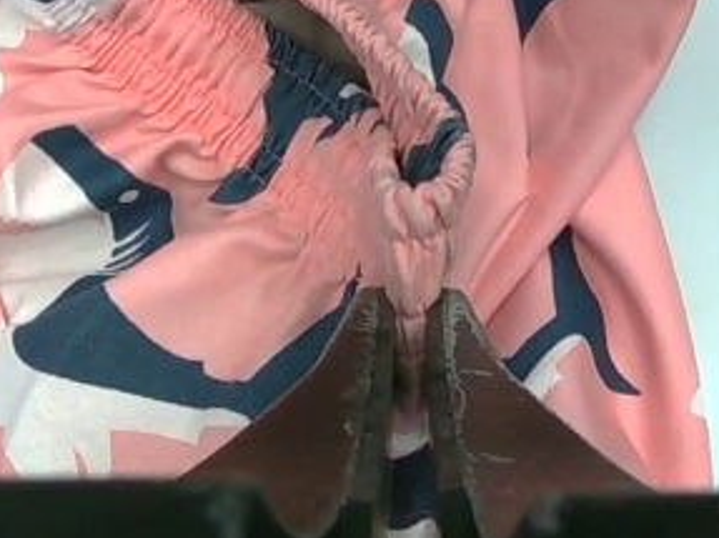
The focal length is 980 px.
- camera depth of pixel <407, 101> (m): 0.160
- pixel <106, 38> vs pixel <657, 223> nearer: pixel <106, 38>
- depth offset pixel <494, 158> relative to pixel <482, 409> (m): 0.095
